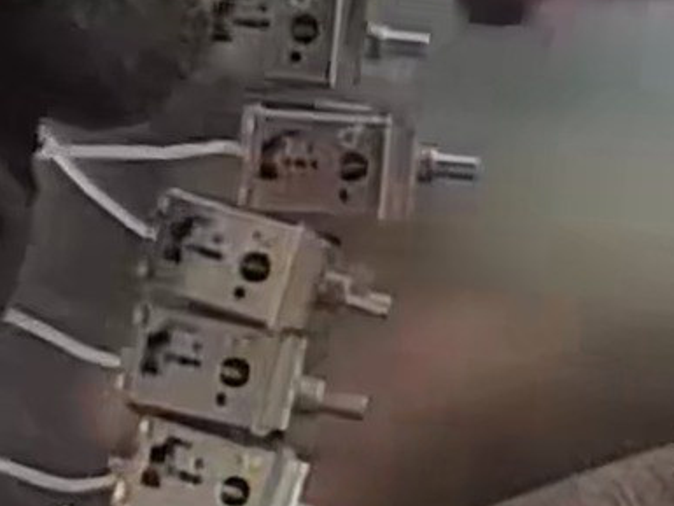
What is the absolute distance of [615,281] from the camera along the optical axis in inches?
15.35

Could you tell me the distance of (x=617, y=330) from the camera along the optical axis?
387 millimetres

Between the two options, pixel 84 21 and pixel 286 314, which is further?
pixel 286 314

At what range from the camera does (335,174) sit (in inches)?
11.79

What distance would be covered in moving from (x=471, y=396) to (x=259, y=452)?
10.2 cm

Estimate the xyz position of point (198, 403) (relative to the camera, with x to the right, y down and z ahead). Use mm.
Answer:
(-30, 33, 301)

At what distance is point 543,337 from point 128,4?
21.2cm

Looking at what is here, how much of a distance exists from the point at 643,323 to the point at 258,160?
0.141m

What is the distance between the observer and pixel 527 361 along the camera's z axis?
0.391 meters

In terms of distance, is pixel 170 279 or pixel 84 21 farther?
pixel 170 279

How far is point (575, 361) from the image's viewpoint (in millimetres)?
387

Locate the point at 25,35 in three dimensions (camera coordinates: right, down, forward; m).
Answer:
(-0.048, -0.034, 0.213)

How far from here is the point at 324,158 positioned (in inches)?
11.77

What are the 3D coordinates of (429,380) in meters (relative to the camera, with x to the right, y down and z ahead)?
(0.027, 0.037, 0.394)

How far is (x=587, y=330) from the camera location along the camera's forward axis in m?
0.390

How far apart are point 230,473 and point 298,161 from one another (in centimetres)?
7.0

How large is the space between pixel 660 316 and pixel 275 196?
13.7 centimetres

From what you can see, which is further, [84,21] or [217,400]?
[217,400]

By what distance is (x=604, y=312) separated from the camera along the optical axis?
0.389 m

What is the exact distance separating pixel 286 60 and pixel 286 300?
5.2 centimetres

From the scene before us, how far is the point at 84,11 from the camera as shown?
0.211 meters
